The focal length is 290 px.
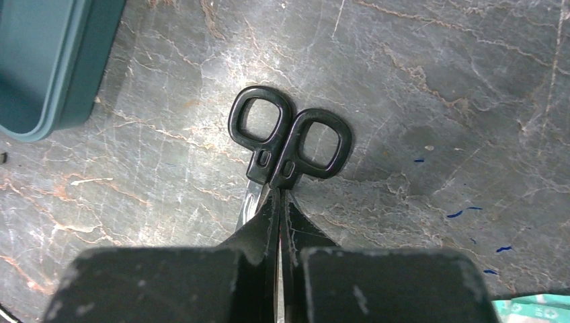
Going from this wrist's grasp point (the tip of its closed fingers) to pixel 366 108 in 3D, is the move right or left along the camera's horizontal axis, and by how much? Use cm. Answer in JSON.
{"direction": "right", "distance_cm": 4.1}

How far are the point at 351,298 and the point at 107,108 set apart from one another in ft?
0.606

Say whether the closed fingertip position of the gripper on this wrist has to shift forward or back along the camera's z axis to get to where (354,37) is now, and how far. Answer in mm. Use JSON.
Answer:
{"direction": "back", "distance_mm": 19}

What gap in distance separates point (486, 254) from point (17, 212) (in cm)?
30.0

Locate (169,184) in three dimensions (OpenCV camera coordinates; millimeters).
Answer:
(-68, 13, 172)

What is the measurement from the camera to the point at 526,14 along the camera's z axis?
114 mm

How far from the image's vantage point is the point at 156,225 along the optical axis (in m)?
0.182

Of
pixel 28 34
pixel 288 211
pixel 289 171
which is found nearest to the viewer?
pixel 288 211

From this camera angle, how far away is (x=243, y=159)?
158 millimetres

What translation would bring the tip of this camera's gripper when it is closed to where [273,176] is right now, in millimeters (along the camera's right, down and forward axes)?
(-3, -9, 2)

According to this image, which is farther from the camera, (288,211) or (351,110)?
(351,110)

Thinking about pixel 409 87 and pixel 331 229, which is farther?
pixel 331 229

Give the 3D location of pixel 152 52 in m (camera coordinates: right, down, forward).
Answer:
(-0.070, -0.059, 0.155)

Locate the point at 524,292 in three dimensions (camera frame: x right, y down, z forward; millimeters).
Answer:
(117, 63, 140)

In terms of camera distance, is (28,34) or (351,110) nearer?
(351,110)

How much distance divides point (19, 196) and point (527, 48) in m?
0.309

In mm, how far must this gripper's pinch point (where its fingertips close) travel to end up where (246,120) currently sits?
43

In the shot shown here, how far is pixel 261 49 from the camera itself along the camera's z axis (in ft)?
0.465

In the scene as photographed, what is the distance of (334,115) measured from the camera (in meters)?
0.140

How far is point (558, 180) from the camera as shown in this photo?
0.125 meters

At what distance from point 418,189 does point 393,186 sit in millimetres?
12

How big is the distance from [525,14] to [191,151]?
16.5cm

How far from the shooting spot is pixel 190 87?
0.155 metres

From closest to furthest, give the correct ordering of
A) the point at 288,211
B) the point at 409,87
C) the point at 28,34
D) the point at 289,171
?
the point at 288,211
the point at 409,87
the point at 289,171
the point at 28,34

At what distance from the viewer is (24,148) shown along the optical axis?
0.634ft

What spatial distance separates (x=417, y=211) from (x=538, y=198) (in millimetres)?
51

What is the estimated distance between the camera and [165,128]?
6.47 inches
